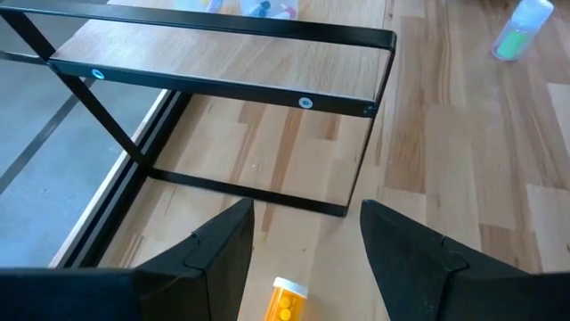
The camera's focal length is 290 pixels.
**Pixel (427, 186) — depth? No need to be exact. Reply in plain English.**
Maybe 27 cm.

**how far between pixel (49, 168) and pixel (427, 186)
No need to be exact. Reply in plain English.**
Just about 166 cm.

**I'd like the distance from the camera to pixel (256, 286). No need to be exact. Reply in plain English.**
The camera is 23 cm from pixel (256, 286).

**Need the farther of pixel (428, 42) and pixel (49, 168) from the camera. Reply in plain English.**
My answer is pixel (49, 168).

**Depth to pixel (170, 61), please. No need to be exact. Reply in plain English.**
16 cm from the camera.

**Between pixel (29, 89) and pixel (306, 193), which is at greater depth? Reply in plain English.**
It would be pixel (29, 89).

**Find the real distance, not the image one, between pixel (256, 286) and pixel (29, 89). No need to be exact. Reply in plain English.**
It comes to 211 cm.

